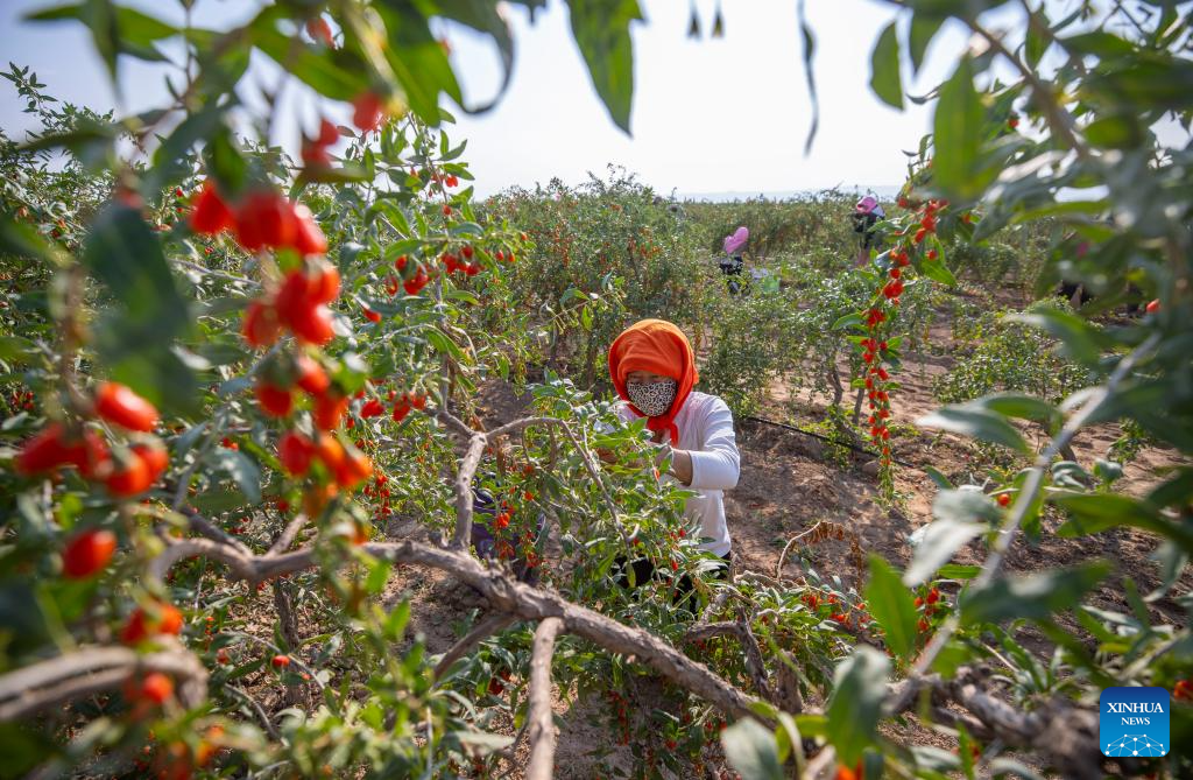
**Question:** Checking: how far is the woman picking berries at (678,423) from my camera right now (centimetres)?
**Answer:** 209.9 cm

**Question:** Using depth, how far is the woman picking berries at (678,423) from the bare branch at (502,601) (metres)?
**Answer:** 1.271 m

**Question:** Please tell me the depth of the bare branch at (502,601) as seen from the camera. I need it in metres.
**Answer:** 0.899 m

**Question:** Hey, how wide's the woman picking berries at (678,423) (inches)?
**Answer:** 15.2 in

